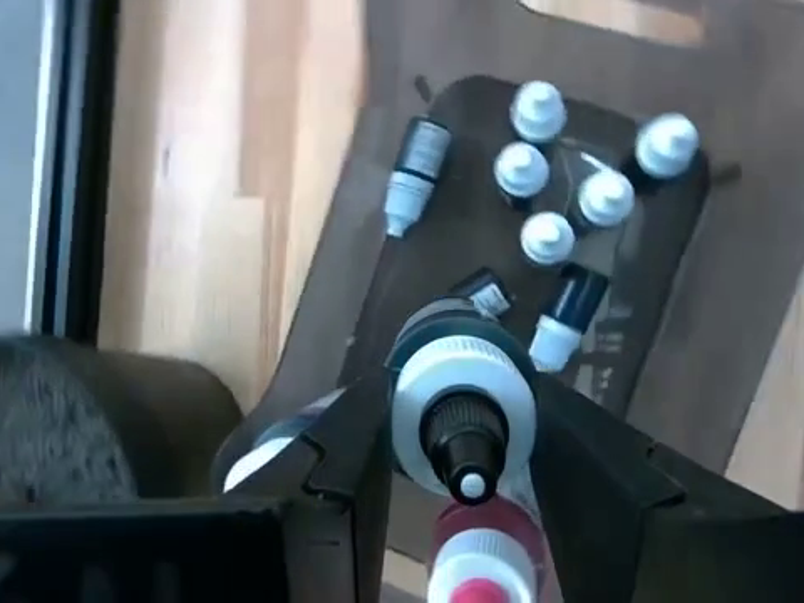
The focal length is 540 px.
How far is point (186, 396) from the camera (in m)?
0.213
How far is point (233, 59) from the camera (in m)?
0.253
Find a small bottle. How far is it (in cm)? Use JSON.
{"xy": [538, 109], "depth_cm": 18.6}
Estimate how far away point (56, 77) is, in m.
0.250
